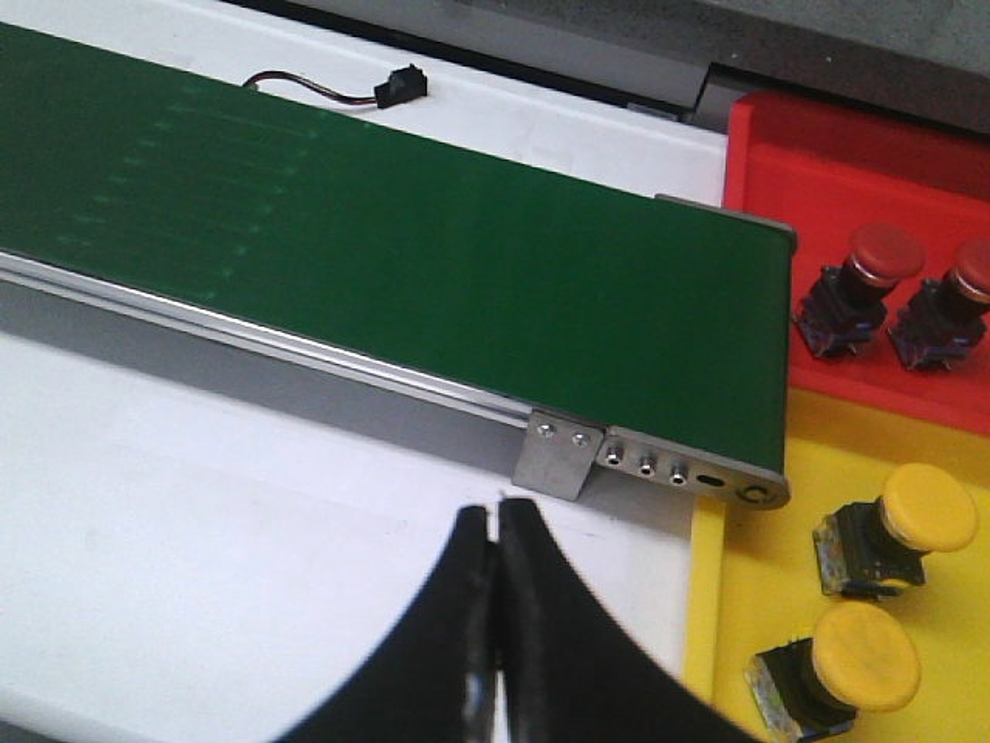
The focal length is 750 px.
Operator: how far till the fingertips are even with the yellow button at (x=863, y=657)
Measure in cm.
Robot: 12.0 cm in the pointing direction.
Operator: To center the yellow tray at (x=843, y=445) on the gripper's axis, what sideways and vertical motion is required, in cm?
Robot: Shift 18.9 cm to the right and 11.9 cm down.
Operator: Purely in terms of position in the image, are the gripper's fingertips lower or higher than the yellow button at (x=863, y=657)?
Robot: The gripper's fingertips are higher in the image.
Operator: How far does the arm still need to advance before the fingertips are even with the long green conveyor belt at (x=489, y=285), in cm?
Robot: 25.9 cm ahead.
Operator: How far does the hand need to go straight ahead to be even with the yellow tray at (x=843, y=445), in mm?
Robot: 268 mm or so.
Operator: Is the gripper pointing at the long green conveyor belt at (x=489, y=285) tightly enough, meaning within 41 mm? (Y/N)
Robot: Y
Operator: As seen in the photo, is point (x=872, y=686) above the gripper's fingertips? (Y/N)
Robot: N.
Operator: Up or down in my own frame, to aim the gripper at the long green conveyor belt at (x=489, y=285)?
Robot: You'd move down.
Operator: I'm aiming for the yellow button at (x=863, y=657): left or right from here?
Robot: I'd say right.
